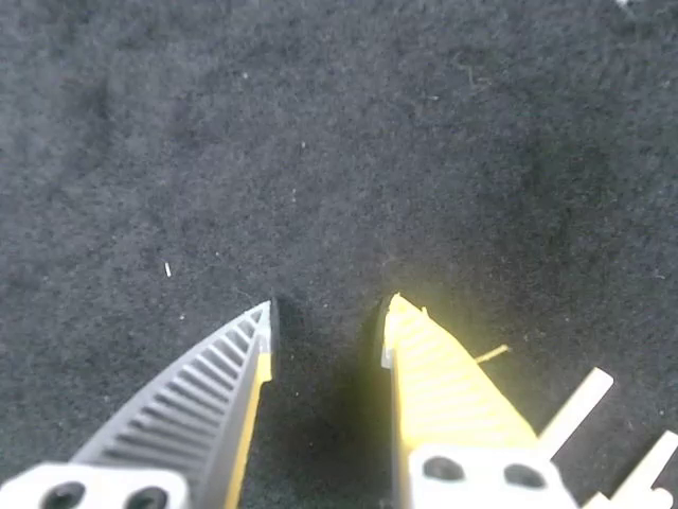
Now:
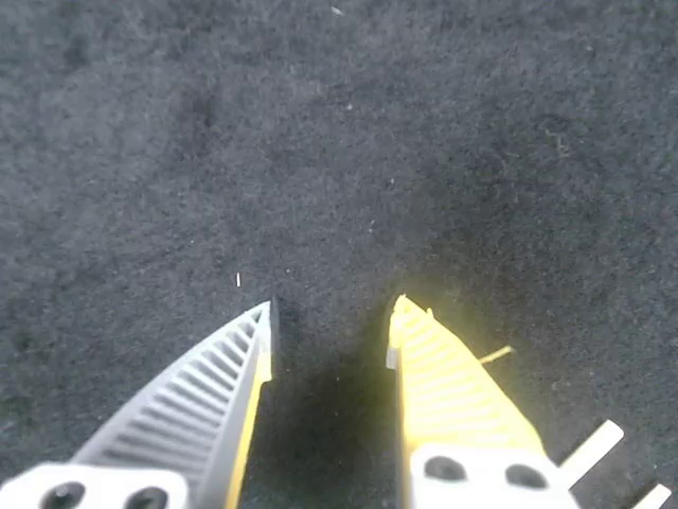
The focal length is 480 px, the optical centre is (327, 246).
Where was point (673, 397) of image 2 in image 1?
[666, 334]
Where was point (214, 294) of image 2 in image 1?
[147, 290]
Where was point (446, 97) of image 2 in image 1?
[350, 47]
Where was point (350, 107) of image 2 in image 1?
[249, 75]
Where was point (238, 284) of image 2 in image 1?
[170, 277]
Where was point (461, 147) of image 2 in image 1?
[376, 99]
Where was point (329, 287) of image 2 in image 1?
[265, 267]
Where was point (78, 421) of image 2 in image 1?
[40, 435]
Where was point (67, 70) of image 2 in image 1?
out of view
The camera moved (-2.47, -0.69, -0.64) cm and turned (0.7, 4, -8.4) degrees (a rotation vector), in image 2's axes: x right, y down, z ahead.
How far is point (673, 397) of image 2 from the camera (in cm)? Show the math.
Same point in image 1: (666, 334)
Lens distortion: small
Without the rotation = (666, 334) rotated by (-0.7, -4, 8.4) degrees = (603, 380)
Parallax in x = 603 − 673 = -70 px
Pixels from centre = 603 − 327 = 276 px
Depth = (focal length × move right − pixels from centre × move ahead) ÷ parallax = (480 × (-2.47) − 276 × (-0.64)) ÷ (-70) = (-1185.6 − (-176.64)) ÷ (-70) = -1008.96 ÷ (-70) = 14.4 cm
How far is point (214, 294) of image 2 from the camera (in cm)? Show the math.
Same point in image 1: (147, 290)
Lens distortion: small
Without the rotation = (147, 290) rotated by (-0.7, -4, 8.4) degrees = (102, 267)
Parallax in x = 102 − 214 = -112 px
Pixels from centre = 102 − 327 = -225 px
Depth = (focal length × move right − pixels from centre × move ahead) ÷ parallax = (480 × (-2.47) − (-225) × (-0.64)) ÷ (-112) = (-1185.6 − 144) ÷ (-112) = -1329.6 ÷ (-112) = 11.9 cm
